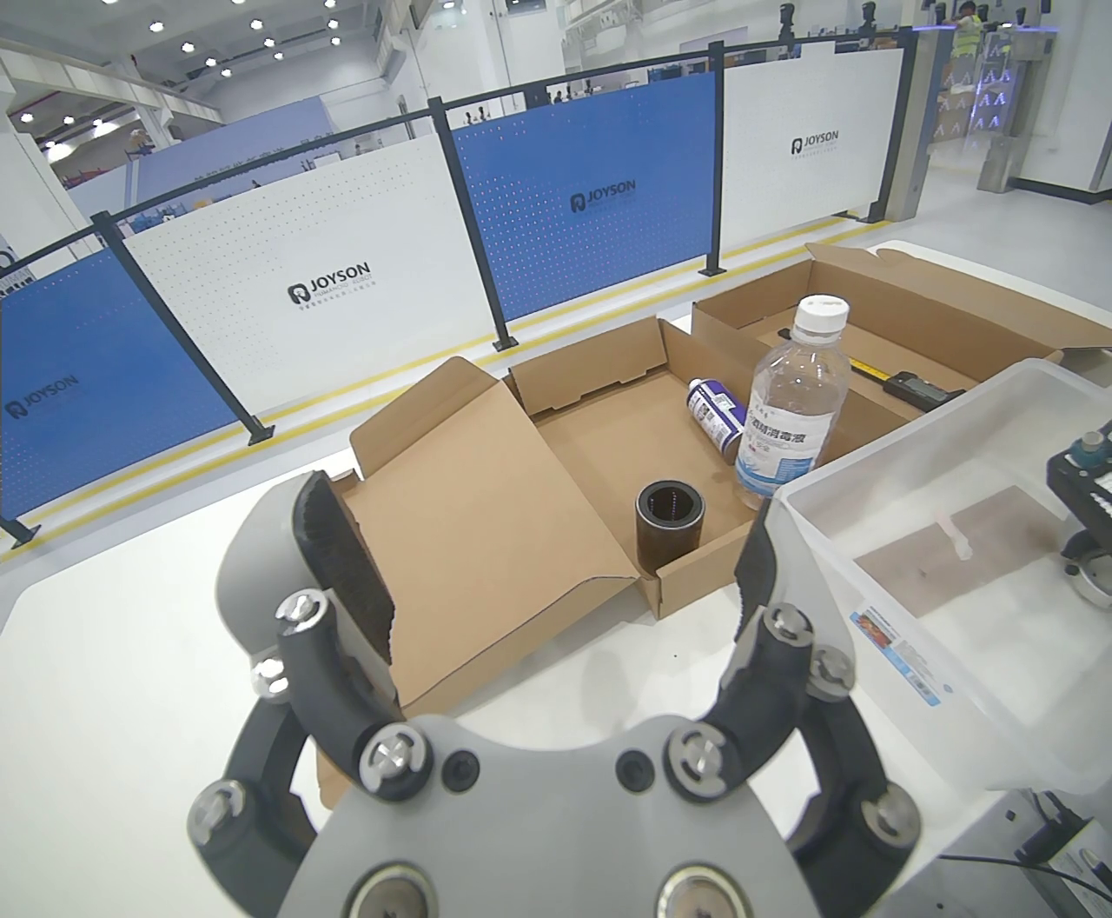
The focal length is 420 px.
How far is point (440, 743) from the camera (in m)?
0.06
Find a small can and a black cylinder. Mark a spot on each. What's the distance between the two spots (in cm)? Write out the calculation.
Small can: pixel (717, 411), depth ≈ 41.8 cm
Black cylinder: pixel (666, 522), depth ≈ 29.9 cm
Offset in the image plane ≈ 13.1 cm
Depth offset = 41.8 - 29.9 = 11.9 cm
Distance = sqrt(offset in the image plane^2 + depth offset^2) = sqrt(13.1^2 + 11.9^2) = 17.7 cm
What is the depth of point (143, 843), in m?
0.27
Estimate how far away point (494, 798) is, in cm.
5.6
